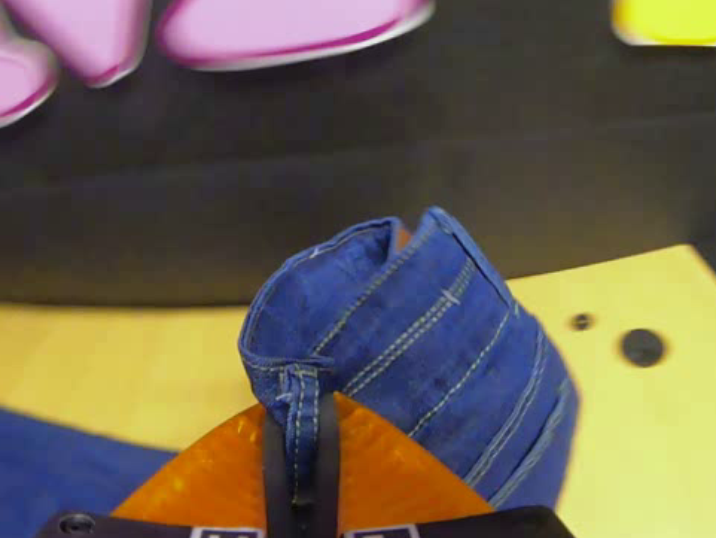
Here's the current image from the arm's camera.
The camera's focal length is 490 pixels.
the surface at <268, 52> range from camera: 28.2 cm
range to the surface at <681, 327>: 40.7 cm
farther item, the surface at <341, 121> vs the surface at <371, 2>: The surface at <341, 121>
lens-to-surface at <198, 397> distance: 40.8 cm
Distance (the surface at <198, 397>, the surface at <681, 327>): 47.8 cm
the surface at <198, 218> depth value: 41.5 cm
